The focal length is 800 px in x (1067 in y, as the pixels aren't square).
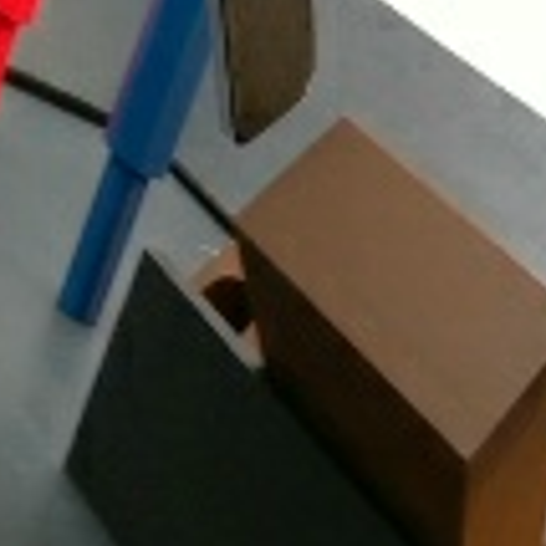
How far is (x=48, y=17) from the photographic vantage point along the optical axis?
1.630ft

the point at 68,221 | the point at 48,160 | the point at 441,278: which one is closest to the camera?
the point at 441,278

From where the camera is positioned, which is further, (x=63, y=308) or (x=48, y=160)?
(x=48, y=160)

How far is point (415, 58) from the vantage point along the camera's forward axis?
0.560m

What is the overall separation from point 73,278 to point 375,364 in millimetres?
170

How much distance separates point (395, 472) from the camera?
0.145 m

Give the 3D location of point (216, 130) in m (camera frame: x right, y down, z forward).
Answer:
(-0.035, -0.069, 0.546)

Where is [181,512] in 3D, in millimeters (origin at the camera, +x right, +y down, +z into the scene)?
(-21, 41, 183)

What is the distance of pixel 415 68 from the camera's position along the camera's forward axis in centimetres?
55.3

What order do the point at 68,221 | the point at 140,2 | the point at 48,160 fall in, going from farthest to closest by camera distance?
the point at 140,2
the point at 48,160
the point at 68,221

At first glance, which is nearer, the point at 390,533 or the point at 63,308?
the point at 390,533

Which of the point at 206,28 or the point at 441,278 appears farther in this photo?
the point at 206,28

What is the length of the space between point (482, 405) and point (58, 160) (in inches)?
13.00

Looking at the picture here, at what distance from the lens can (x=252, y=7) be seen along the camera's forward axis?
15.1cm

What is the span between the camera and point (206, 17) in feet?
0.861

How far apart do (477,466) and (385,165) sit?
5.1 cm

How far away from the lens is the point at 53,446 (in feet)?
0.702

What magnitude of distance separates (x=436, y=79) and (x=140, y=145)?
32.4 centimetres

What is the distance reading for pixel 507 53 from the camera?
1.985 ft

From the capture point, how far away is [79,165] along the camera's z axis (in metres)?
0.430

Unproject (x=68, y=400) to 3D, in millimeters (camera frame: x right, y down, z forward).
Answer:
(-59, 28, 238)
